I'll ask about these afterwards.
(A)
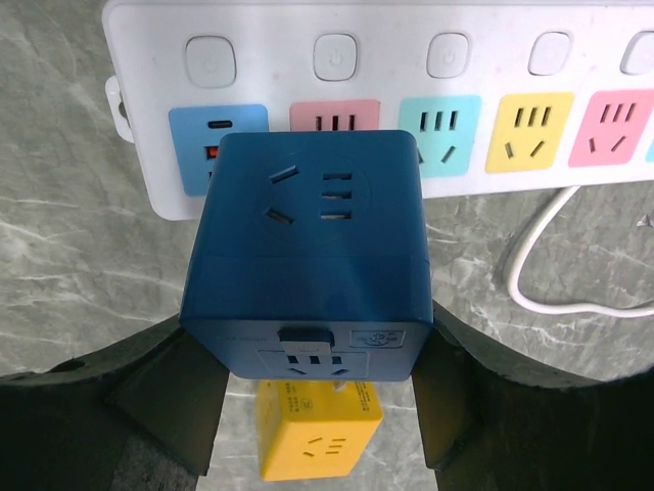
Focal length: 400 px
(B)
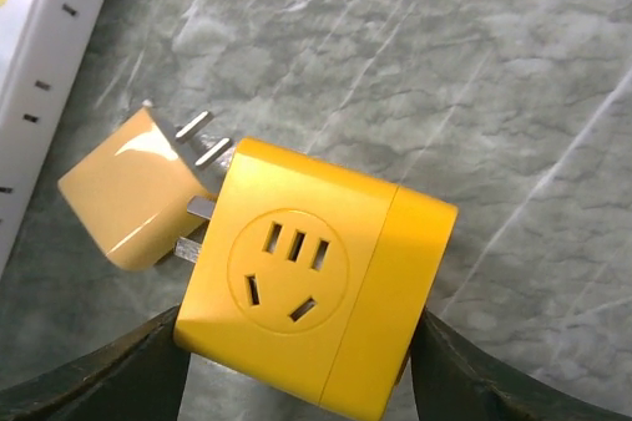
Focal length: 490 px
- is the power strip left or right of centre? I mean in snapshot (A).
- Right
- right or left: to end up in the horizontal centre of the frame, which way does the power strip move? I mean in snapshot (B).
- Right
